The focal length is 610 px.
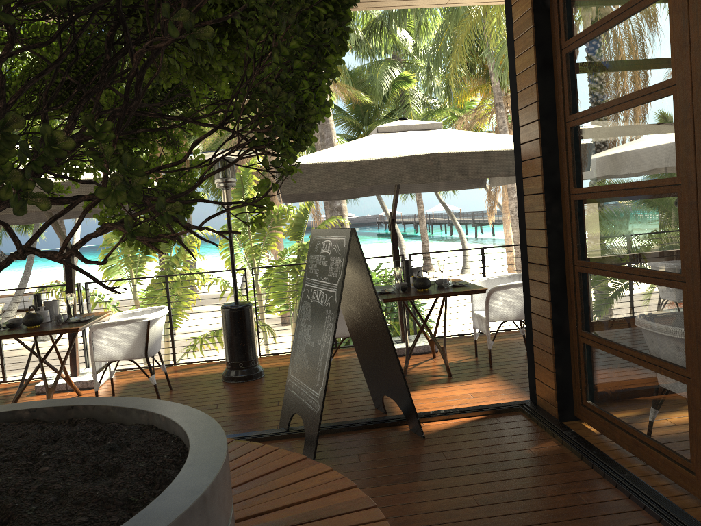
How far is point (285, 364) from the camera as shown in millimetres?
6268

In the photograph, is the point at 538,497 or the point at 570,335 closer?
the point at 538,497

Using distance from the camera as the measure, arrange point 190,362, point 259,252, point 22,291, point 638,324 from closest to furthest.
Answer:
point 638,324 < point 190,362 < point 259,252 < point 22,291

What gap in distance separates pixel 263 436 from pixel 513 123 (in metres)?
2.78

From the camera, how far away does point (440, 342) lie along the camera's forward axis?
263 inches

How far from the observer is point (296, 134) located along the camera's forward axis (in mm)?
1279

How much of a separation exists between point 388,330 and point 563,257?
1.24 metres

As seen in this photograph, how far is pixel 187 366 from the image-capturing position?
6495 mm

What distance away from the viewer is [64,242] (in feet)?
3.91

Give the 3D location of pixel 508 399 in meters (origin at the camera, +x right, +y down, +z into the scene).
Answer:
(1.19, 1.11, 4.55)

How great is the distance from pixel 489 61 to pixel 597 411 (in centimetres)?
2149

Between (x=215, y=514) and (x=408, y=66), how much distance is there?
34.0 m

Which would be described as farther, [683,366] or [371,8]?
[371,8]

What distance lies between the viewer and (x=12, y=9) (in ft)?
2.22

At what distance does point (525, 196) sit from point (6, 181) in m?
3.83

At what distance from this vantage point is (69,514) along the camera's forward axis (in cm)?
143

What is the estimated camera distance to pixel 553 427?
388 cm

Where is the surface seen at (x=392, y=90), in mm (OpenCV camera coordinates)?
(2218, -8461, 31981)

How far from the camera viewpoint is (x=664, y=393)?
120 inches

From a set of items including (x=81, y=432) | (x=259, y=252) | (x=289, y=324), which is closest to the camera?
(x=81, y=432)

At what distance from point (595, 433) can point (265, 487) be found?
8.02 ft

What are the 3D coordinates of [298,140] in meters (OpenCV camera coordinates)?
(-0.11, -0.24, 1.33)

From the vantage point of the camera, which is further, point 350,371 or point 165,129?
point 350,371
